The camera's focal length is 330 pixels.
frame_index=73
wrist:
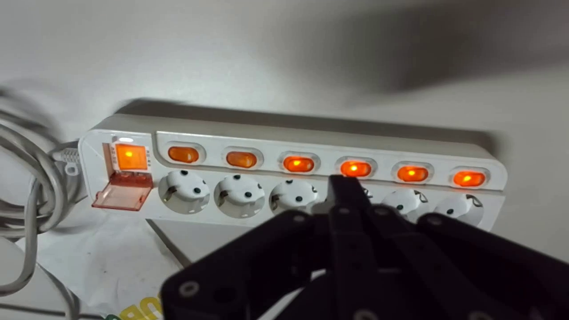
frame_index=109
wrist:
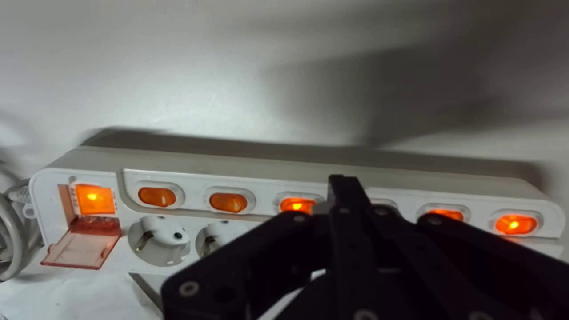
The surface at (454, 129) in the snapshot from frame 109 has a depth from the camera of 204 millimeters.
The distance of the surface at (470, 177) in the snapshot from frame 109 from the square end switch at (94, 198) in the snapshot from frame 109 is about 231 millimeters.
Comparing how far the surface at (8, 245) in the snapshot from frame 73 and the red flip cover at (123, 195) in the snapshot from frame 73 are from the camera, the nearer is the red flip cover at (123, 195) in the snapshot from frame 73.
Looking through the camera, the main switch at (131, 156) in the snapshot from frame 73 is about 240 millimeters away.
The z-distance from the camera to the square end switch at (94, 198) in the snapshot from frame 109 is 197 millimeters.
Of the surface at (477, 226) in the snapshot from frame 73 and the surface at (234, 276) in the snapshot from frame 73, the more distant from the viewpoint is the surface at (477, 226) in the snapshot from frame 73.
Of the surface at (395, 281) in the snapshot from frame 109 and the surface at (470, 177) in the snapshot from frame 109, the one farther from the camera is the surface at (470, 177) in the snapshot from frame 109.
